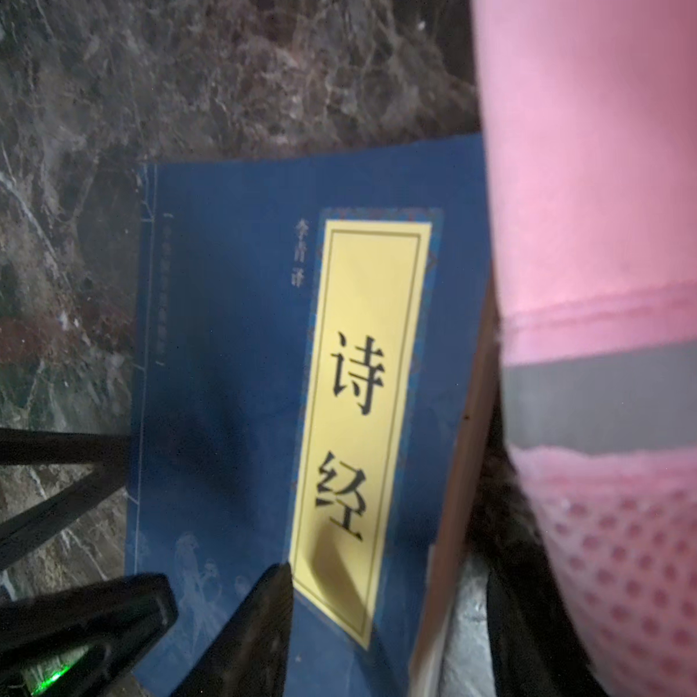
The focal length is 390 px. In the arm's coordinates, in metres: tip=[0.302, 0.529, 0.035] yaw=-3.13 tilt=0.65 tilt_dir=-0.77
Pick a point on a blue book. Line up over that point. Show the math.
Blue book: pixel (315, 376)
Where the gripper would land: (382, 584)
Gap right in the image ≈ -0.015 m
Gap up in the image ≈ 0.047 m
Image right, in the arm's axes = (cos(yaw), sin(yaw)) = (cos(-3.13), sin(-3.13)) = (-1.000, -0.012)
Image up, in the arm's axes = (-sin(yaw), cos(yaw)) = (0.012, -1.000)
Move = gap right * image right + gap up * image up = -0.015 * (-1.000, -0.012) + 0.047 * (0.012, -1.000) = (0.016, -0.047) m
Goal = tip + move = (0.302, 0.529) + (0.016, -0.047) = (0.318, 0.482) m
Distance to move = sqrt(0.016^2 + (-0.047)^2) = 0.050 m
Already lined up (within 0.02 m)? 0.050 >= 0.02, so no
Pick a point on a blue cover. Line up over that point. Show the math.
Blue cover: pixel (225, 323)
Where the gripper would land: (382, 584)
Gap right in the image ≈ -0.051 m
Gap up in the image ≈ 0.061 m
Image right, in the arm's axes = (cos(yaw), sin(yaw)) = (cos(-3.13), sin(-3.13)) = (-1.000, -0.012)
Image up, in the arm's axes = (-sin(yaw), cos(yaw)) = (0.012, -1.000)
Move = gap right * image right + gap up * image up = -0.051 * (-1.000, -0.012) + 0.061 * (0.012, -1.000) = (0.052, -0.060) m
Goal = tip + move = (0.302, 0.529) + (0.052, -0.060) = (0.354, 0.469) m
Distance to move = sqrt(0.052^2 + (-0.060)^2) = 0.079 m
Already lined up (within 0.02 m)? 0.079 >= 0.02, so no
